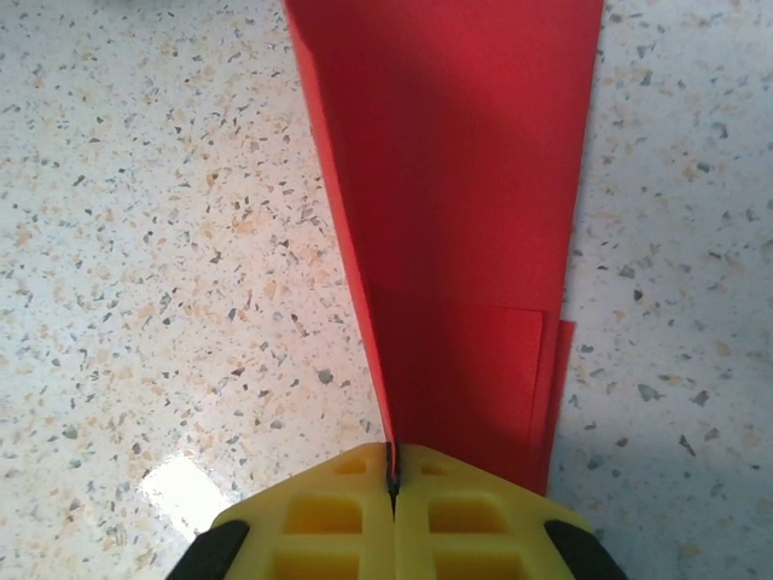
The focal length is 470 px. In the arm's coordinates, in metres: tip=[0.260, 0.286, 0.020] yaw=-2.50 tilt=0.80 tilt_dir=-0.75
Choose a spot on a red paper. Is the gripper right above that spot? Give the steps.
Red paper: pixel (449, 103)
Spot straight below the gripper: (404, 468)
Gap right in the picture: about 0.015 m
Gap up in the picture: about 0.090 m
Picture right, in the arm's axes = (cos(yaw), sin(yaw)) = (cos(-2.50), sin(-2.50)) = (-0.801, -0.598)
Picture up, in the arm's axes = (-sin(yaw), cos(yaw)) = (0.598, -0.801)
Move = gap right * picture right + gap up * picture up = 0.015 * (-0.801, -0.598) + 0.090 * (0.598, -0.801) = (0.042, -0.081) m
Target = tip + move = (0.260, 0.286) + (0.042, -0.081) = (0.302, 0.205) m
Length of the move = sqrt(0.042^2 + (-0.081)^2) = 0.091 m
Lined up (within 0.02 m)? 0.091 >= 0.02, so no
